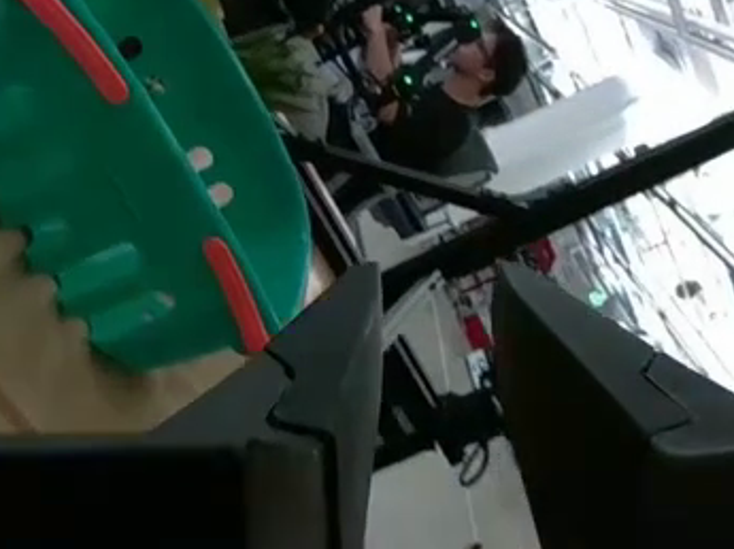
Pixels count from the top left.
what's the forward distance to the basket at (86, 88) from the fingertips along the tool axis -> 170 mm along the approach axis.
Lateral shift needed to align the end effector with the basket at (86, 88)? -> From here, 129 mm left.
